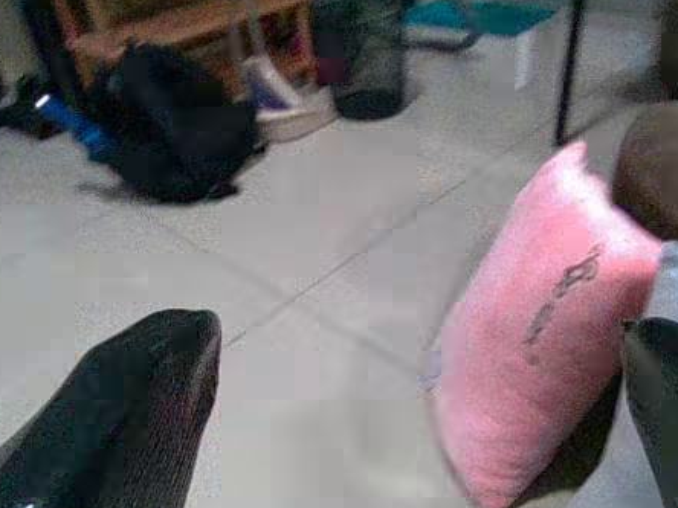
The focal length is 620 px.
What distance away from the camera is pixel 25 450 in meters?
0.06

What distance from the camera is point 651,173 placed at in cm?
59.8

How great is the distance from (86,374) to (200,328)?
0.82 inches

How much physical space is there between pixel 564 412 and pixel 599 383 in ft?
0.17

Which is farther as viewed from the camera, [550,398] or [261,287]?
[261,287]

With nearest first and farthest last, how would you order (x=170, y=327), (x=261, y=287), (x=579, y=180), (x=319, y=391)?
(x=170, y=327) < (x=579, y=180) < (x=319, y=391) < (x=261, y=287)

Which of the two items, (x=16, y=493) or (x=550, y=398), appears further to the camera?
(x=550, y=398)

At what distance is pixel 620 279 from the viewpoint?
0.53 meters

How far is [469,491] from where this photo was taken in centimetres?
71.5

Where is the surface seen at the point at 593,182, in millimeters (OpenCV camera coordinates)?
(272, -76, 649)

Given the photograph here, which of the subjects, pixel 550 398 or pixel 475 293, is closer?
pixel 550 398

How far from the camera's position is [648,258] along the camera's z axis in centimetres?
52.5

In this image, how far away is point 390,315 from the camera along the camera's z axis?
0.97 meters

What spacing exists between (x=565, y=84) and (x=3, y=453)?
1.40 metres

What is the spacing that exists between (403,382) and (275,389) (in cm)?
18.2

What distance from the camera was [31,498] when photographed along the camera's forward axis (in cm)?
5.8

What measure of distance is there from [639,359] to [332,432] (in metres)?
0.75

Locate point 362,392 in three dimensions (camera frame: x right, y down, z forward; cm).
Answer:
(3.4, 19.6, 85.7)

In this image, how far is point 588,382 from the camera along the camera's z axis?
0.59 meters

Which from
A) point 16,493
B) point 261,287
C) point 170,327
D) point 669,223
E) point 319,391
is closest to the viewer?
point 16,493

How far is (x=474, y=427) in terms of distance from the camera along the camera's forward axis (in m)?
0.68

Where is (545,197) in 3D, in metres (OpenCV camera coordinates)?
(0.221, -0.059, 0.648)

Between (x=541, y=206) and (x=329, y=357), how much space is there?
41.0cm
